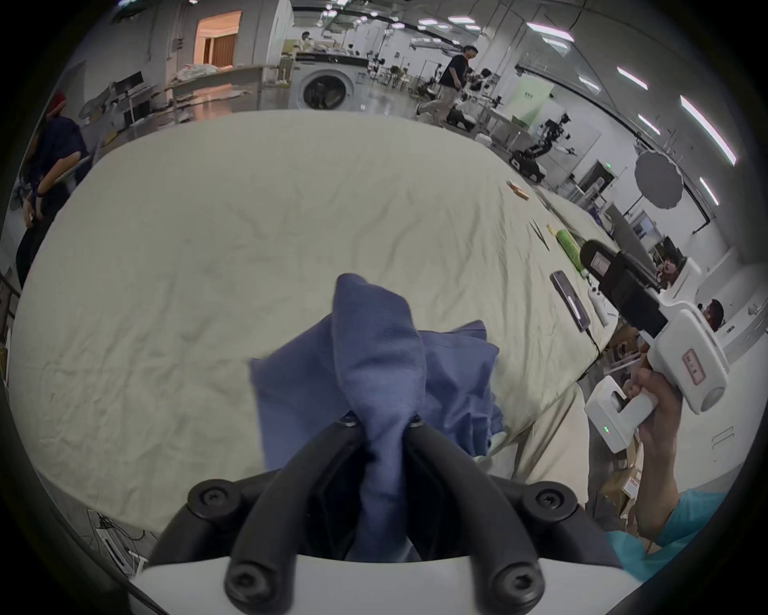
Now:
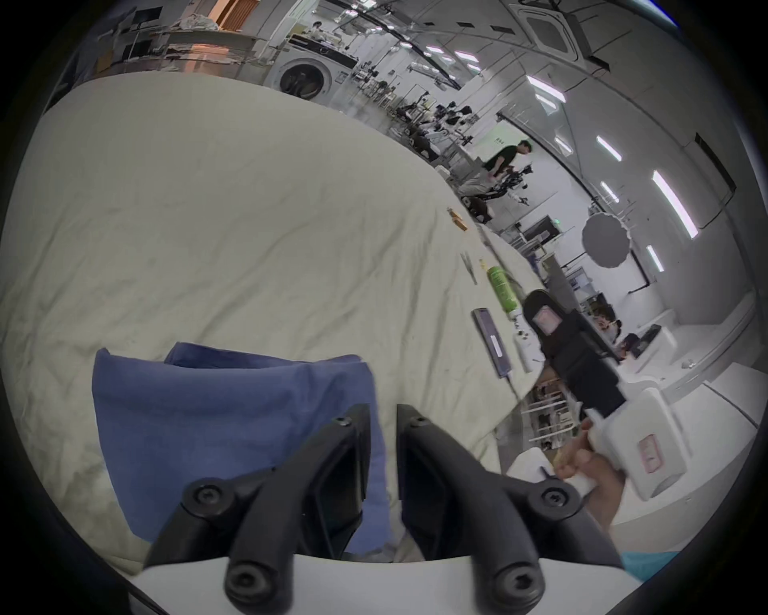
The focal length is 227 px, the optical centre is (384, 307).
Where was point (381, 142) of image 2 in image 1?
[428, 131]
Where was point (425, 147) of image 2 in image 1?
[458, 118]
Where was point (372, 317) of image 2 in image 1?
[478, 291]
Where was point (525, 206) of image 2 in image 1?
[573, 157]
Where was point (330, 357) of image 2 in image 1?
[457, 326]
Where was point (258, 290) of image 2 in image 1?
[395, 284]
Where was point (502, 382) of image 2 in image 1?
[584, 335]
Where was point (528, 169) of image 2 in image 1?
[565, 118]
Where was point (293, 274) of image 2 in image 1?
[415, 268]
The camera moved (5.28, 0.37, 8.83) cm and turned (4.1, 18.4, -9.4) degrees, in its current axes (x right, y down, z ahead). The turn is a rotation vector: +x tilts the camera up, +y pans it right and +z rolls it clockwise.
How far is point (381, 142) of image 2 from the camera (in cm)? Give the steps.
Match in image 1: (428, 131)
Lens distortion: too large to triangulate
Depth by eye ≈ 77.3 cm
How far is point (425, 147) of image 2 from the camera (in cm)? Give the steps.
Match in image 1: (458, 118)
Lens distortion: too large to triangulate
Depth by eye ≈ 390.1 cm
